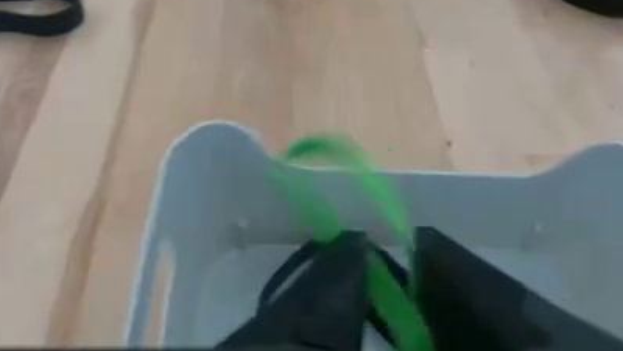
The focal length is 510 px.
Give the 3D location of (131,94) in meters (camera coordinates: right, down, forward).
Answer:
(-0.105, -0.047, 0.300)

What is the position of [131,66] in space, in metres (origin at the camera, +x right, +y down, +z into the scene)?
(-0.110, -0.067, 0.314)

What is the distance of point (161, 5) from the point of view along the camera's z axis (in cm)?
35.5

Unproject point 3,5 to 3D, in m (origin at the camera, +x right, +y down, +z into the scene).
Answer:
(-0.198, -0.109, 0.331)

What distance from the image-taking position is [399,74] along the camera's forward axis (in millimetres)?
339

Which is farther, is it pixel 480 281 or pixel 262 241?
pixel 262 241

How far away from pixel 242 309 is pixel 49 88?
0.581 ft

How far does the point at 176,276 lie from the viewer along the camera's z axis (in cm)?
18.7

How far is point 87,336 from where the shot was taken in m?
0.214

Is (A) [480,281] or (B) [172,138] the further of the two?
(B) [172,138]

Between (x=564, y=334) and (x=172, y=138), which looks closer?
(x=564, y=334)

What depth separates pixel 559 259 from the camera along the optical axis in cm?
24.6

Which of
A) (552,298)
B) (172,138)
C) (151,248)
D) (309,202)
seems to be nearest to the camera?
(151,248)

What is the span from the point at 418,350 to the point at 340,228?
0.140m

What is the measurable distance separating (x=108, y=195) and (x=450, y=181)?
0.544 ft

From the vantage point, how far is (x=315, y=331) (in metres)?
0.063

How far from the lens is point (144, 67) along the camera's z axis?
315 millimetres

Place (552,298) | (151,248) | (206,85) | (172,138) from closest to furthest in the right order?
(151,248)
(552,298)
(172,138)
(206,85)

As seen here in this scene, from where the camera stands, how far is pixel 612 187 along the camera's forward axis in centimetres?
20.5

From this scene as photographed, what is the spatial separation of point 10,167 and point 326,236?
0.162 metres

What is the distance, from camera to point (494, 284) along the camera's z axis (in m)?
0.074

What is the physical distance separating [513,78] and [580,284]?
0.169m

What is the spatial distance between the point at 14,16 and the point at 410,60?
25.4cm
